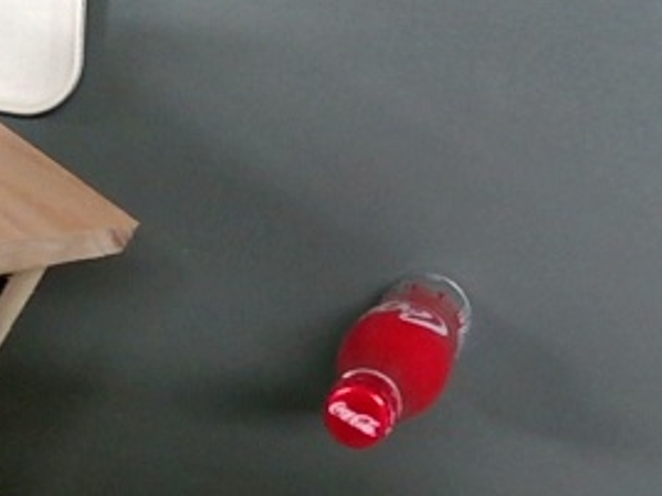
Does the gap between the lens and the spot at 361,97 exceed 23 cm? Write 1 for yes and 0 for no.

1

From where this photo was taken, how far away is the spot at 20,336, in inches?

24.1 in.

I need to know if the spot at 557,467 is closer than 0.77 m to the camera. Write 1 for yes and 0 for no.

1

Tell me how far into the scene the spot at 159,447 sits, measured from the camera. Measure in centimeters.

60.4 cm.

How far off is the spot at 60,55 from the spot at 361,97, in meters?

0.174 m.

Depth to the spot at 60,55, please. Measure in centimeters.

57.6 cm.

